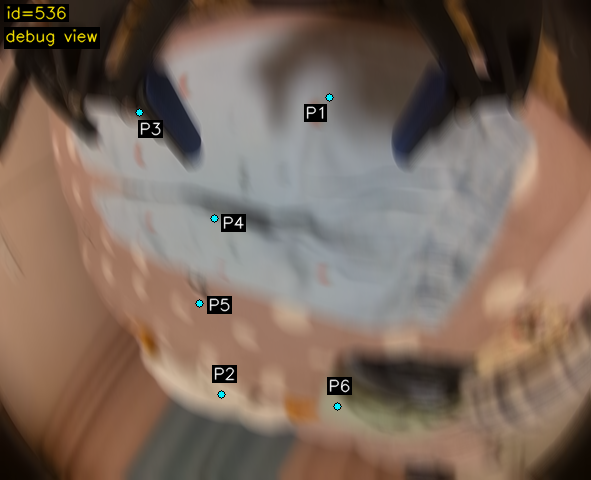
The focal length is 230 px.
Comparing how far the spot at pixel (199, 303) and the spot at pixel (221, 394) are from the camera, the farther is the spot at pixel (221, 394).
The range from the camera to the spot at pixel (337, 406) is 32 centimetres.
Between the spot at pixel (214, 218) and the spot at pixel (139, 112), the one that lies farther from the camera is the spot at pixel (214, 218).
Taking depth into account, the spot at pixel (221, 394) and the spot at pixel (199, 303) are 49 centimetres apart.
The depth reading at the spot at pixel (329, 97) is 15 centimetres.
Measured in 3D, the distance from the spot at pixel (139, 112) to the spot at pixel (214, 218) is 19 centimetres.
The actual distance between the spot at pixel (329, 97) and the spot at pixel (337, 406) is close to 47 centimetres.
